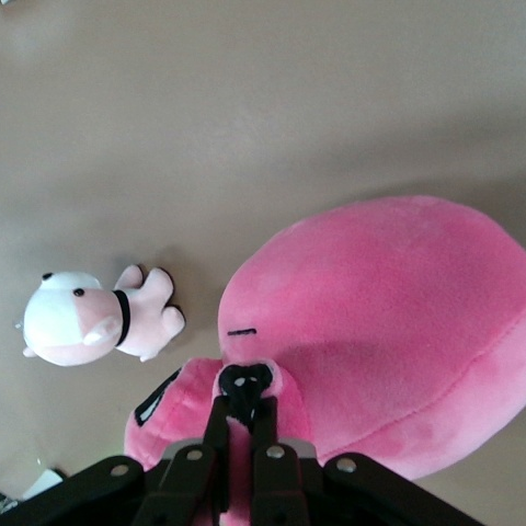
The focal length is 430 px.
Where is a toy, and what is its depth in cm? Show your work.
Position in the image: (77, 320)
Opposite edges: (24, 320), (179, 310)
Apparent size = √((179 − 24)² + (320 − 310)²) = 155 px
Actual size ≈ 18.1 cm
Depth = focal length × actual size / apparent size = 430 × 18.1 / 155 = 50.2 cm
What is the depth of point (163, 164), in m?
0.507
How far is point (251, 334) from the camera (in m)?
0.176
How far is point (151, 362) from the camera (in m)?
0.667
